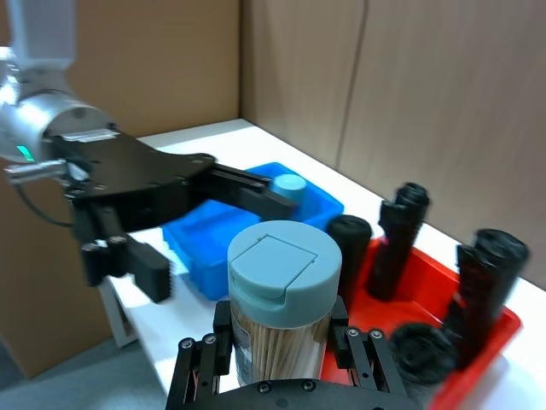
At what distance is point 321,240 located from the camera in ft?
0.458

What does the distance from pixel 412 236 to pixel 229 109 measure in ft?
2.271

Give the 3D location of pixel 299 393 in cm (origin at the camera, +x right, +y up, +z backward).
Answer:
(0.9, -6.2, -11.0)

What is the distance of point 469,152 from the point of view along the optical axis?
1.675 ft

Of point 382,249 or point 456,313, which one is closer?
point 456,313

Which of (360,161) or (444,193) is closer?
(444,193)

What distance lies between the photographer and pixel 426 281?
422 millimetres

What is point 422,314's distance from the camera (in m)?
0.431

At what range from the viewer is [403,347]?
0.208 meters

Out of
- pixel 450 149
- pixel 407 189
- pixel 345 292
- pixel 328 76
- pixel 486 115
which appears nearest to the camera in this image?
pixel 345 292

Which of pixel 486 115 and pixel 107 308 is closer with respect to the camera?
pixel 486 115

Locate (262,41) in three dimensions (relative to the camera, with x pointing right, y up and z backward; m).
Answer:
(-0.021, 0.395, -0.805)

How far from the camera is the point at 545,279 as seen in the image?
48.2 centimetres

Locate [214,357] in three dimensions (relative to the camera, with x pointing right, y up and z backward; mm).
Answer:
(-23, -60, -133)

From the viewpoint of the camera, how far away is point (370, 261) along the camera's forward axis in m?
0.437

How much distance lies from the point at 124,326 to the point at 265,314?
3.439 ft

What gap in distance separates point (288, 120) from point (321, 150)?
12.2 centimetres

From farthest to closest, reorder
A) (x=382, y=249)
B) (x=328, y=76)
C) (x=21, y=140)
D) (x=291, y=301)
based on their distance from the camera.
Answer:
(x=328, y=76) > (x=382, y=249) > (x=21, y=140) > (x=291, y=301)

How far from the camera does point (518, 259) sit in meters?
0.284

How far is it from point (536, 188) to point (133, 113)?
787 millimetres

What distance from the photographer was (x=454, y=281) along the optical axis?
0.392 m

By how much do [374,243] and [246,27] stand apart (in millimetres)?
661

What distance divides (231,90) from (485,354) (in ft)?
2.670
